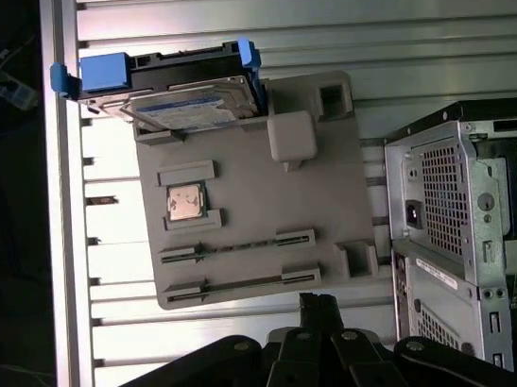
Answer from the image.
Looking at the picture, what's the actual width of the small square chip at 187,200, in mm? About 34 millimetres, judging by the image.
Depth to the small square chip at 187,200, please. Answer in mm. Looks like 355 millimetres.
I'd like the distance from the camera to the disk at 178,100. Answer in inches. Roughly 9.6 inches.
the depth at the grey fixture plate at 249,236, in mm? Depth: 363 millimetres.
